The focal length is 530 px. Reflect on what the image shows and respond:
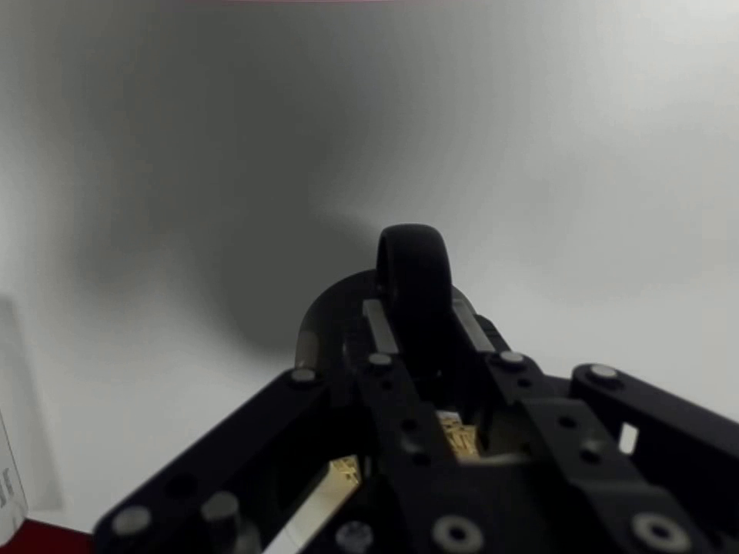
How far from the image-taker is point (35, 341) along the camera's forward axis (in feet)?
1.245

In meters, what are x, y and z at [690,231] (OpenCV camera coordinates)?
(0.163, -0.023, 0.289)

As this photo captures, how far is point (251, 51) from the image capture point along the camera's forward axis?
0.267 m

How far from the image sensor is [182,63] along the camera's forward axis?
273 millimetres

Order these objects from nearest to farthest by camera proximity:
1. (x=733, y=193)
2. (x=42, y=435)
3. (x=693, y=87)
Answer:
(x=693, y=87) → (x=733, y=193) → (x=42, y=435)

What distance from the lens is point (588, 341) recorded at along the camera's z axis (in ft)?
1.068

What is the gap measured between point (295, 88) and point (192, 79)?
0.188 feet

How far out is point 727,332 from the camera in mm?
314

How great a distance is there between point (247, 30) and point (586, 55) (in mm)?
163

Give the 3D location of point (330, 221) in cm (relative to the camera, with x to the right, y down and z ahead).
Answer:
(-2.3, -3.3, 30.7)

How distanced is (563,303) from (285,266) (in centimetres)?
16.4

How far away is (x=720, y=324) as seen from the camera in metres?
0.312

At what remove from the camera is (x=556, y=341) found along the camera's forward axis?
32.8 cm

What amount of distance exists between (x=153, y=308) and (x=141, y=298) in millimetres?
11

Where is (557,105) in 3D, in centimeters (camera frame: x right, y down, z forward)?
(9.0, -8.3, 26.6)

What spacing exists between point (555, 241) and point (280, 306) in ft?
0.548

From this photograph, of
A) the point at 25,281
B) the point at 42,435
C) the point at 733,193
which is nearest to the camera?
the point at 733,193

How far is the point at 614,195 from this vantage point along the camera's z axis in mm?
284

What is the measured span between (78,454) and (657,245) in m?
0.459

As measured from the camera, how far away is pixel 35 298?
0.360 meters

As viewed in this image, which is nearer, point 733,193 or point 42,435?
point 733,193

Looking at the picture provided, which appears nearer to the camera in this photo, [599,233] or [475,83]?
[475,83]
